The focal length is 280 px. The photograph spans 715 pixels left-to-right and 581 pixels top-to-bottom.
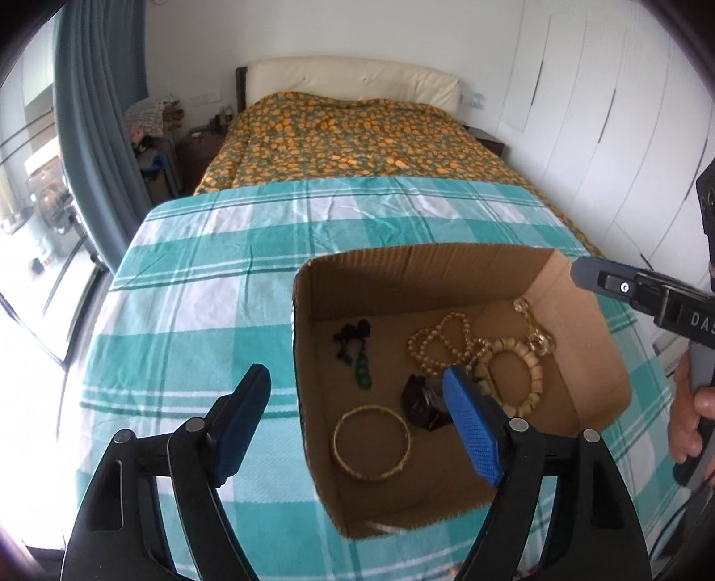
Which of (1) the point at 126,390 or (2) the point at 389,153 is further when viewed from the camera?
(2) the point at 389,153

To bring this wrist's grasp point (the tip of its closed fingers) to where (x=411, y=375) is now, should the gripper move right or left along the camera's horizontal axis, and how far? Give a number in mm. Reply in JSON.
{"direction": "right", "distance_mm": 48}

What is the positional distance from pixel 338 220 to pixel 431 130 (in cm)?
173.2

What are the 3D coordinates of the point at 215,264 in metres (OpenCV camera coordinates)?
(-0.185, -0.042, 0.331)

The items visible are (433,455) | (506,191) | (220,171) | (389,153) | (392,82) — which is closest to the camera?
(433,455)

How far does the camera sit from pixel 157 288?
29.7 centimetres

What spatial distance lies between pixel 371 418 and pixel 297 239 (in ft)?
0.84

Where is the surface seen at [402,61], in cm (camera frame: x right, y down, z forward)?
(37.7, -185.2, 157.1)

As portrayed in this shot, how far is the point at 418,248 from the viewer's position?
0.744ft

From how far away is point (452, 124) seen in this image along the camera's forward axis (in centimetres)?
175.4

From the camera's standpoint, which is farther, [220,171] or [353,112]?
[353,112]

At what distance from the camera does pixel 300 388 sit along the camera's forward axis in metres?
0.15

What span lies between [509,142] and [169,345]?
2930 millimetres

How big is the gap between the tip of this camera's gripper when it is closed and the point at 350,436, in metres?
0.11

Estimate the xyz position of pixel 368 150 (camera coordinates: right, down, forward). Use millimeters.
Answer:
(72, -786, 1346)

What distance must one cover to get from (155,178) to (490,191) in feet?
6.49

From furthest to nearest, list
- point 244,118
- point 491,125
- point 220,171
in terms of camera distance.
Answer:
1. point 491,125
2. point 244,118
3. point 220,171

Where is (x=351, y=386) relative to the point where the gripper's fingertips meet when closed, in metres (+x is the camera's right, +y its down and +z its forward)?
(-0.003, 0.046, 0.107)

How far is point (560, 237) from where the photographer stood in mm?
451

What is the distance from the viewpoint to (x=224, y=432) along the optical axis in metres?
0.07

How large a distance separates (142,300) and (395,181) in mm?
483

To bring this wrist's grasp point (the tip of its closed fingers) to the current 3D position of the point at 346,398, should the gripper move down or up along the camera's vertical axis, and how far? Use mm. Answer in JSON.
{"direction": "down", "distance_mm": 55}

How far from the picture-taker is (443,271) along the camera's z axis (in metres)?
0.26

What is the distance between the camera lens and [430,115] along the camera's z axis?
171.1 centimetres

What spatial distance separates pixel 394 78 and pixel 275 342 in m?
2.17

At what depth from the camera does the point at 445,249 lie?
0.765 ft
